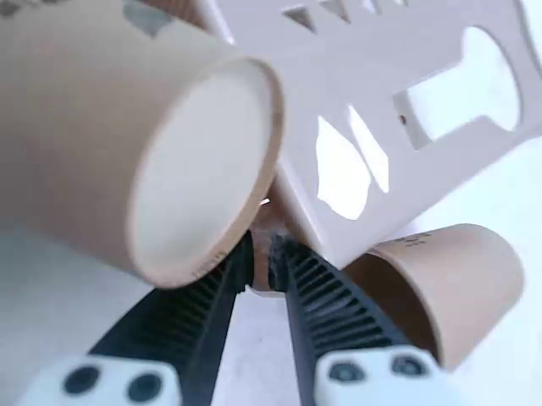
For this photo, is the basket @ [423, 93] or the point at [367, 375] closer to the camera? the point at [367, 375]
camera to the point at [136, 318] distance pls approx. 93 millimetres
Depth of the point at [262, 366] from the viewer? approx. 176 millimetres
